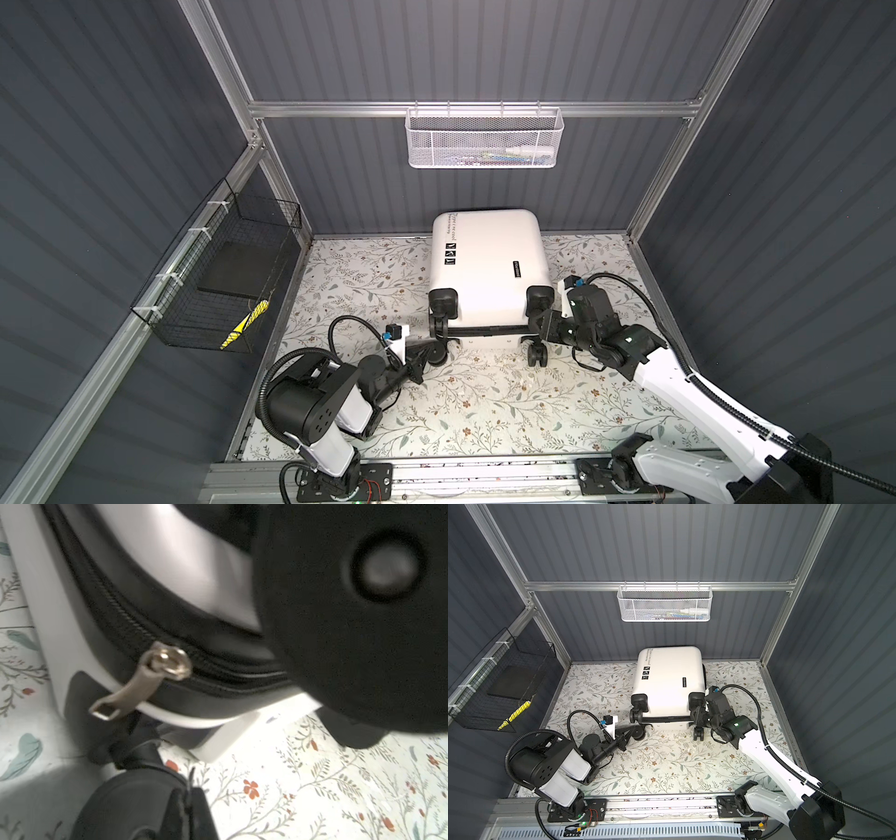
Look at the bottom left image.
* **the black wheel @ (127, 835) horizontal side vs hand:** left
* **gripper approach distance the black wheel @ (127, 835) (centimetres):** 0.9
